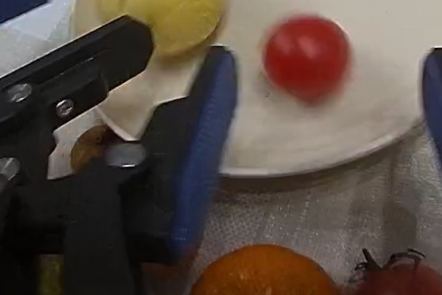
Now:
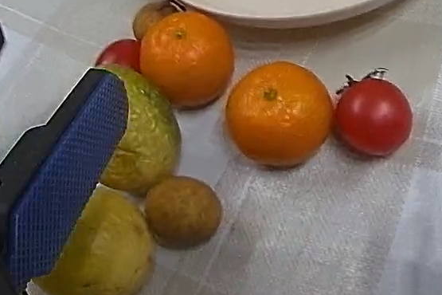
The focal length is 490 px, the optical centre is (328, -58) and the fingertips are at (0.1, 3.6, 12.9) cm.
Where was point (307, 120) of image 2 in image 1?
out of view
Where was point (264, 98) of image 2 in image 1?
out of view
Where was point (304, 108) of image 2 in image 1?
out of view
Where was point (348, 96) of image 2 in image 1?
[365, 291]
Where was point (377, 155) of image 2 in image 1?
out of view
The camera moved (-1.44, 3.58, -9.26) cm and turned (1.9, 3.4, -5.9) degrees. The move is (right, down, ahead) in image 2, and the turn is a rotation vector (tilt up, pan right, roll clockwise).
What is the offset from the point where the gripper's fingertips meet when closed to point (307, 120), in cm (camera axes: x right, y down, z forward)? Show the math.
In image 1: out of view, so can't triangulate
Estimated depth ≈ 18.2 cm
Right of the camera ≈ -0.8 cm
Down from the camera ≈ 6.9 cm
Offset = (right, down, depth) − fingertips = (-0.8, 6.9, 18.2) − (0.1, 3.6, 12.9) = (-0.9, 3.3, 5.3) cm
If I closed now, would that point be between the fingertips? no
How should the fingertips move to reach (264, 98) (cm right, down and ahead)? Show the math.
In image 1: out of view, so can't triangulate
Estimated depth ≈ 18.6 cm
Right of the camera ≈ -2.6 cm
Down from the camera ≈ 6.2 cm
Offset = (right, down, depth) − fingertips = (-2.6, 6.2, 18.6) − (0.1, 3.6, 12.9) = (-2.7, 2.6, 5.7) cm
If I closed now, would that point be between the fingertips? no
